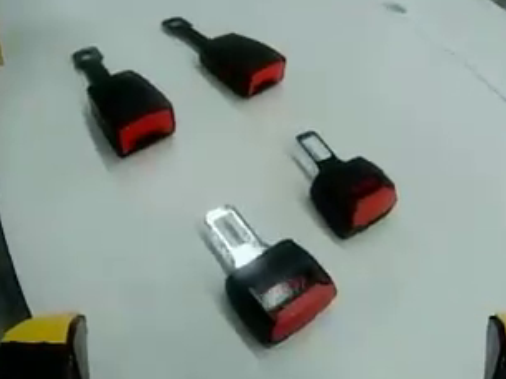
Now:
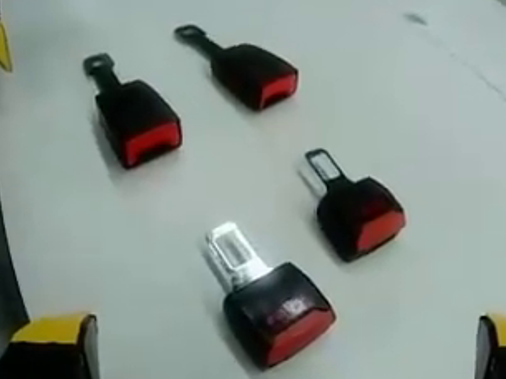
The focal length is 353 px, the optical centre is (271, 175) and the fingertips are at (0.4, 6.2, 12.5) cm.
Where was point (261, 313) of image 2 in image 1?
[263, 290]
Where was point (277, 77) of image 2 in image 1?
[265, 64]
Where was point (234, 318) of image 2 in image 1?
[237, 298]
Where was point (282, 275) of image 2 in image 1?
[283, 252]
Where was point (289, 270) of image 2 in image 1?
[290, 247]
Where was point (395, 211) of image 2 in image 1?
[387, 188]
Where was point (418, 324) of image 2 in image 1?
[416, 299]
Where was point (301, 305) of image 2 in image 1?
[303, 280]
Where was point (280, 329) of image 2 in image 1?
[283, 305]
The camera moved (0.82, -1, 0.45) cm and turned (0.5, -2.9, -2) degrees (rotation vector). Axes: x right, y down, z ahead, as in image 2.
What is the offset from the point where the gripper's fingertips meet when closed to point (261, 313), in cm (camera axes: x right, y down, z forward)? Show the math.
Match in image 1: (263, 290)
Lens distortion: too large to triangulate
Depth by eye ≈ 17.5 cm
Right of the camera ≈ -0.6 cm
Down from the camera ≈ 7.2 cm
From the fingertips = (right, down, depth) - fingertips = (-0.6, 7.2, 17.5) - (0.4, 6.2, 12.5) = (-1.0, 1.0, 5.0) cm
Is that point where the fingertips would close? no
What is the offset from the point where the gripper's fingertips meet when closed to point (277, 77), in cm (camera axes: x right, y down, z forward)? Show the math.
Match in image 1: (265, 64)
Lens distortion: too large to triangulate
Depth by eye ≈ 29.6 cm
Right of the camera ≈ 0.5 cm
Down from the camera ≈ -8.4 cm
From the fingertips = (right, down, depth) - fingertips = (0.5, -8.4, 29.6) - (0.4, 6.2, 12.5) = (0.1, -14.6, 17.1) cm
Is that point where the fingertips would close? no
